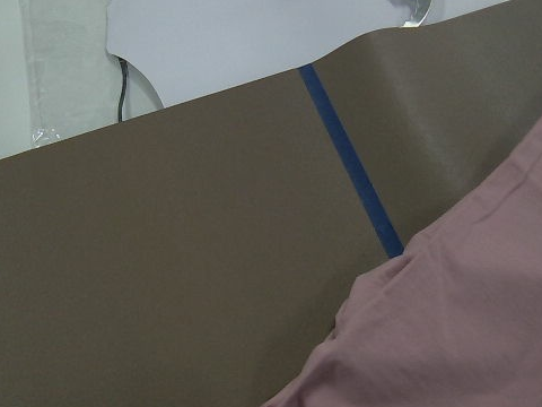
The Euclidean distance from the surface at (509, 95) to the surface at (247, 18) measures twenty-eight centimetres.
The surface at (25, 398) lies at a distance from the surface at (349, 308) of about eighteen centimetres.
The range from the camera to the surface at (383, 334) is twenty-seven centimetres.
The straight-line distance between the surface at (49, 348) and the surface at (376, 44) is twenty-eight centimetres.
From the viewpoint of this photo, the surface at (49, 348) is twenty-eight centimetres away.
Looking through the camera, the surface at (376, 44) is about thirty-six centimetres away.
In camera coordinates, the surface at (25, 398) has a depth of twenty-seven centimetres.
